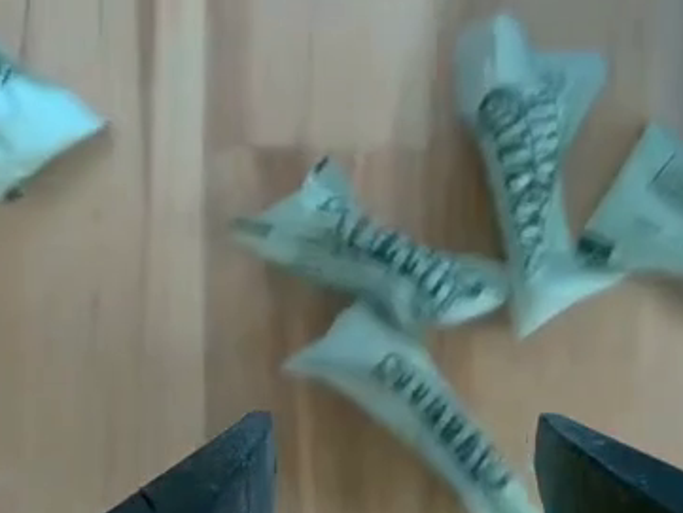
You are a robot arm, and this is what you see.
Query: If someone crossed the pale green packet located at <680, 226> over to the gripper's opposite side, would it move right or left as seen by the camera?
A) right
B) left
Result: B
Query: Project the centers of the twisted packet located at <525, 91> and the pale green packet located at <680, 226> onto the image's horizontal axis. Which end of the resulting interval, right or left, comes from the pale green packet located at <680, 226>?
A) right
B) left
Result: A
